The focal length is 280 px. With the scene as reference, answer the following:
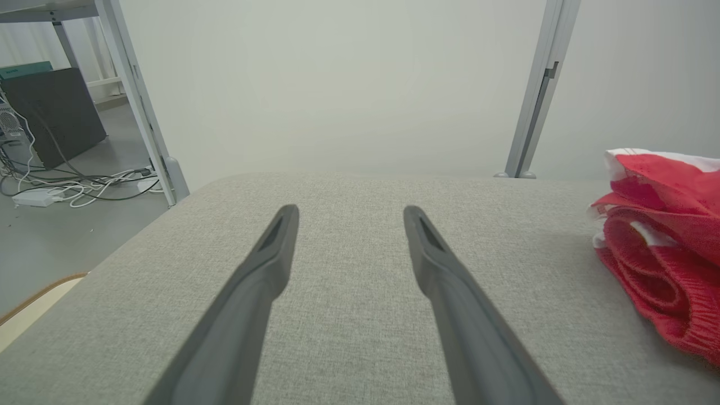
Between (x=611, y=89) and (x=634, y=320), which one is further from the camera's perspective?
(x=611, y=89)

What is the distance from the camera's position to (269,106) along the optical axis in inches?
27.99

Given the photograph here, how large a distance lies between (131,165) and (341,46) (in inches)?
52.67

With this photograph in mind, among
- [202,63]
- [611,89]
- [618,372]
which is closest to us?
[618,372]

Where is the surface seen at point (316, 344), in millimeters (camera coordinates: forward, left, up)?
(192, 30, -106)

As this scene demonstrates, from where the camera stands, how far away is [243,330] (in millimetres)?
61

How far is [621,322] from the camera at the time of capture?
19.2 centimetres

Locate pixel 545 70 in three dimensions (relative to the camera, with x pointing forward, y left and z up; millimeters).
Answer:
(590, -404, 267)

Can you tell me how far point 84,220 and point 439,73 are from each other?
1311mm

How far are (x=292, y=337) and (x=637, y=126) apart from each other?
33.24 inches

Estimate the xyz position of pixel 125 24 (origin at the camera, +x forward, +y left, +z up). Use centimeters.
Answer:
(66.2, 59.0, 42.4)

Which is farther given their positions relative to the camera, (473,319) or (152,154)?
(152,154)

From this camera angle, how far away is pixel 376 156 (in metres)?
0.735

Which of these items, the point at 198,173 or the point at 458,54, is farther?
the point at 198,173

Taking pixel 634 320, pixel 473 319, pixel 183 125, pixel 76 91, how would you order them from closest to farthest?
pixel 473 319 < pixel 634 320 < pixel 183 125 < pixel 76 91

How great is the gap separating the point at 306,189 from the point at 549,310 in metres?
0.309

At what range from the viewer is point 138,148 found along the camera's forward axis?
5.066 feet

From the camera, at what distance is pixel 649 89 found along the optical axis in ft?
1.865

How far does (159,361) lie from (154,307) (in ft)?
0.182

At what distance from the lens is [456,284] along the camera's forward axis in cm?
7.1

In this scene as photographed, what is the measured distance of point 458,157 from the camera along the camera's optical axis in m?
0.702

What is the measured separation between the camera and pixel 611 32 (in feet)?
1.748

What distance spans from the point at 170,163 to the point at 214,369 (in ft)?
3.248
